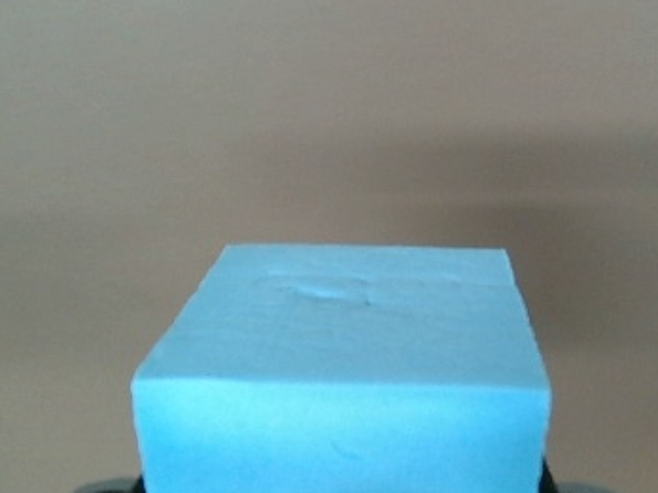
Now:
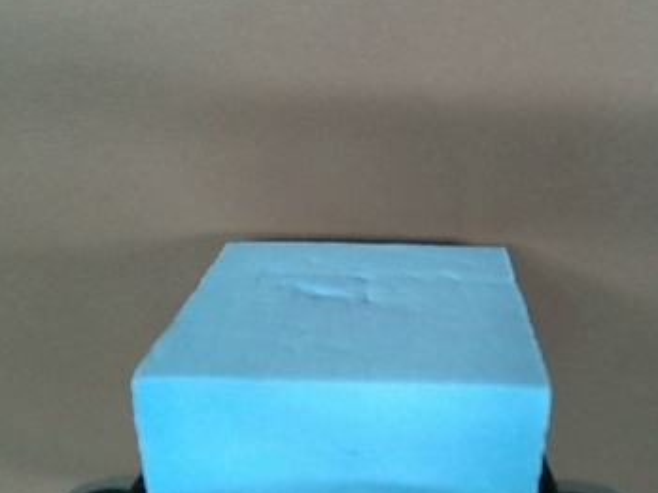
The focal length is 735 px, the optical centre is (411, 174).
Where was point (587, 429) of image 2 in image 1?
out of view
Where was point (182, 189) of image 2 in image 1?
out of view
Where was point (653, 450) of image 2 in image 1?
out of view
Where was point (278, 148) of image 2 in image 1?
out of view
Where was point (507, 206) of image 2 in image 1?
out of view
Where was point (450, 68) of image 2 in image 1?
out of view
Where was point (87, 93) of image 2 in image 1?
out of view
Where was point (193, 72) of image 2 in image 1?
out of view
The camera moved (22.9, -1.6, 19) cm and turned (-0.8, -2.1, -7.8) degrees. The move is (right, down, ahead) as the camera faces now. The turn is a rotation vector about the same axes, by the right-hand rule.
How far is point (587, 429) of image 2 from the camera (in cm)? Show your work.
Match in image 1: out of view, so can't triangulate
Depth ≈ 18.7 cm
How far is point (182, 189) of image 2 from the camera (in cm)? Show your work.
Match in image 1: out of view, so can't triangulate
Depth ≈ 17.0 cm
